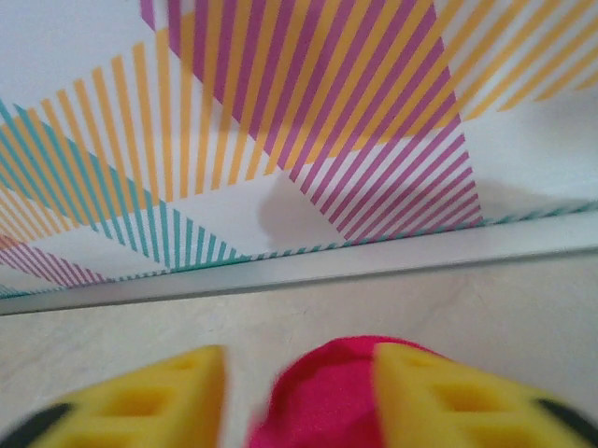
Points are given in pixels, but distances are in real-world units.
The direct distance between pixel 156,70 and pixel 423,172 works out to 5.1 in.
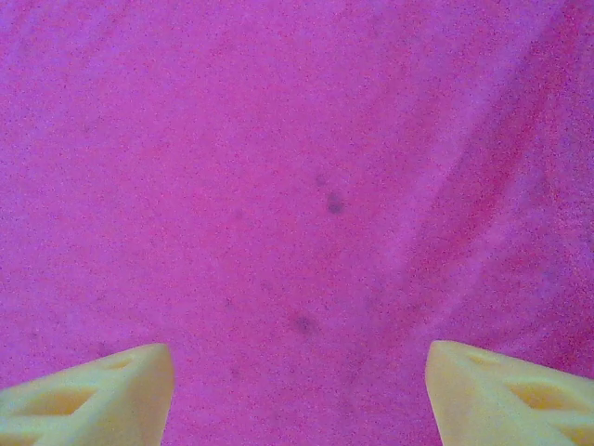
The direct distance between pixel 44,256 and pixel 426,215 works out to 9.6 in.
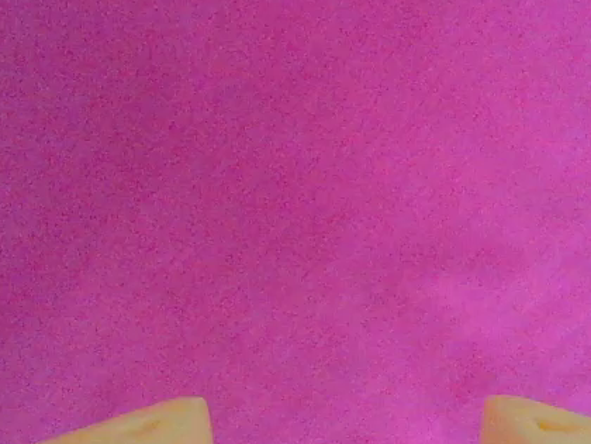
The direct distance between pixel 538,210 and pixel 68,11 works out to 5.4 in.
